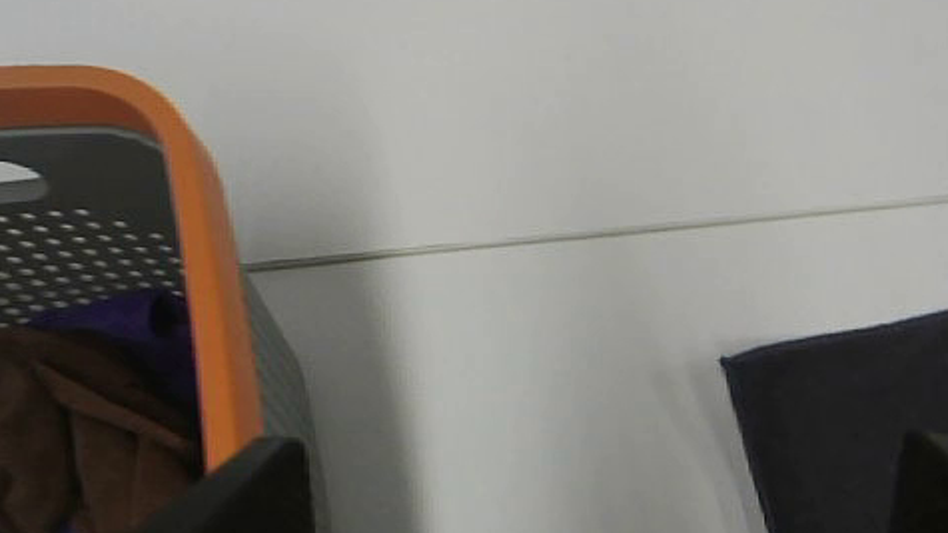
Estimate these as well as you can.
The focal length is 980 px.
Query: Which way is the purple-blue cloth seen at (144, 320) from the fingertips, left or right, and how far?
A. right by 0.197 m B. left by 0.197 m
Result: B
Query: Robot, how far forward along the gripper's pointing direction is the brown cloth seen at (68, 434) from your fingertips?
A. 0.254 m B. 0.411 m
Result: A
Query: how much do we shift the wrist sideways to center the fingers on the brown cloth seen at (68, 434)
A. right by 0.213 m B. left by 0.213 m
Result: B
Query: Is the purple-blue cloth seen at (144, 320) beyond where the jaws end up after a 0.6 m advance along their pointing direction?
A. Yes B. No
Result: B
